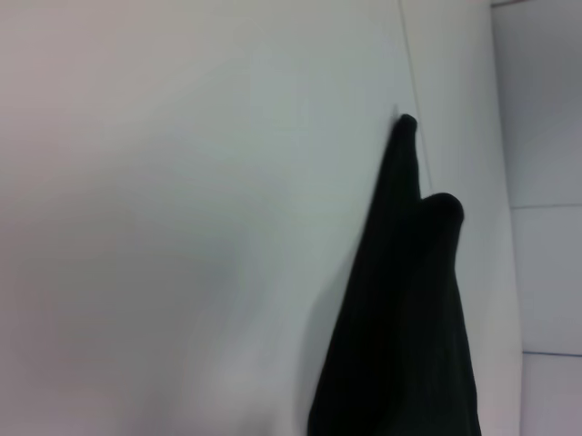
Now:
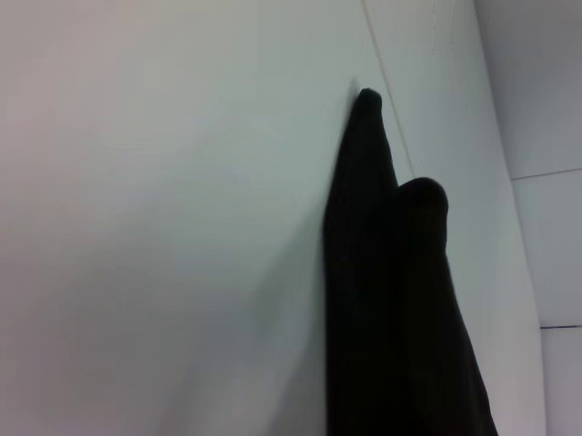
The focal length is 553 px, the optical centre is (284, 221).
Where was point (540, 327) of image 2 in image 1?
[522, 351]
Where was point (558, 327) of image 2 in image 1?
[539, 353]
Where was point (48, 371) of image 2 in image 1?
[213, 288]
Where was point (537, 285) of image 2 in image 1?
[524, 311]
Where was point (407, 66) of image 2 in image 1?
[436, 97]
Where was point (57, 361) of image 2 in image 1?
[217, 283]
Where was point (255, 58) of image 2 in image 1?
[333, 85]
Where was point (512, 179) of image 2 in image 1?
[512, 208]
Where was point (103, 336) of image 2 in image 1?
[238, 273]
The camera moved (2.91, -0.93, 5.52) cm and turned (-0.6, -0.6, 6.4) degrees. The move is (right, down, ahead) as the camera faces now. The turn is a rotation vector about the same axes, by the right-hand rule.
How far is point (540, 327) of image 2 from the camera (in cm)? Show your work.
In image 1: (522, 351)
Lens distortion: small
Corrected for the turn = (522, 351) rotated by (0.6, 0.6, -6.4) degrees = (541, 318)
Parallax in y = 318 − 327 = -9 px, too small to triangulate
Depth by eye ≈ 122.1 cm
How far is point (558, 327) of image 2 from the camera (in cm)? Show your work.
In image 1: (539, 353)
Lens distortion: small
Corrected for the turn = (539, 353) rotated by (0.6, 0.6, -6.4) degrees = (558, 318)
Parallax in y = 318 − 327 = -9 px, too small to triangulate
Depth by eye ≈ 120.1 cm
